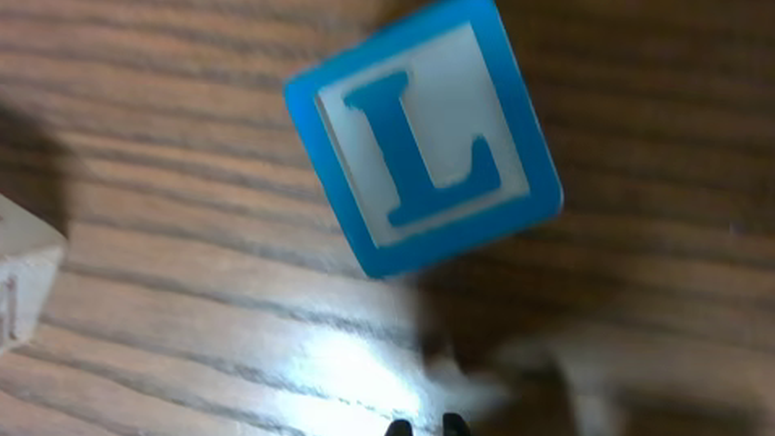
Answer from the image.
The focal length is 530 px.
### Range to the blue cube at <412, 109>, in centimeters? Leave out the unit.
6.9

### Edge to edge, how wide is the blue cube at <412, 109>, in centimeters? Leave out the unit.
2.9

